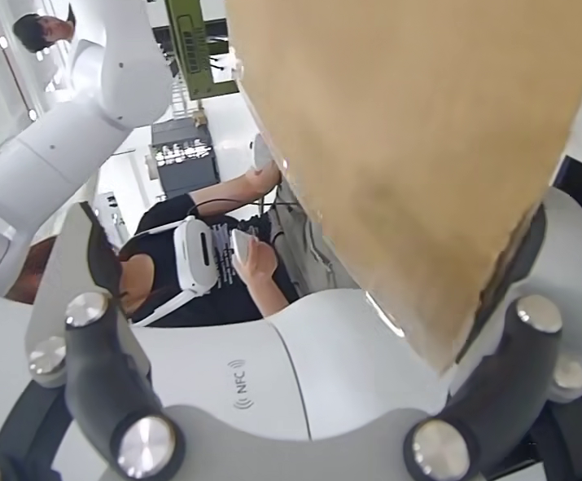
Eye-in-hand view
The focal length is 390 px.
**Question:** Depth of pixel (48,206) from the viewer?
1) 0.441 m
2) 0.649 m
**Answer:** 1

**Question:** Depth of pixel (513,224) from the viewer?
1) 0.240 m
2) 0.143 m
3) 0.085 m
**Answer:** 3

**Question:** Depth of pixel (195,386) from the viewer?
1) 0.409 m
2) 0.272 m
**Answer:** 2

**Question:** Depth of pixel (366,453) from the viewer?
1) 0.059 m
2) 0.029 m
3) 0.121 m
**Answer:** 1

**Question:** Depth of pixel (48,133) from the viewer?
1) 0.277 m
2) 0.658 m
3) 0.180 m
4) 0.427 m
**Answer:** 4

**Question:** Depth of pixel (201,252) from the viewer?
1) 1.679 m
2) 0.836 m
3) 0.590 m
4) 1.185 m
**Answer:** 2

